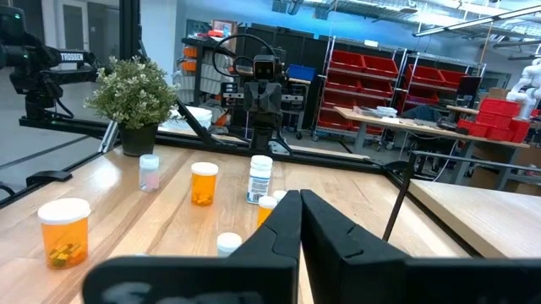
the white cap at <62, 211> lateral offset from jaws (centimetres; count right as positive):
-23
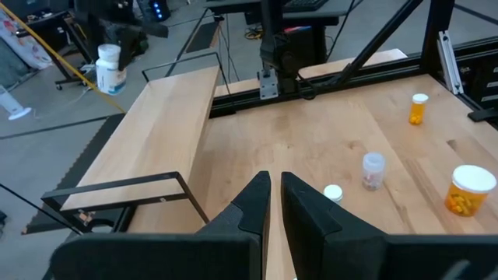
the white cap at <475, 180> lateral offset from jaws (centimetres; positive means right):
29
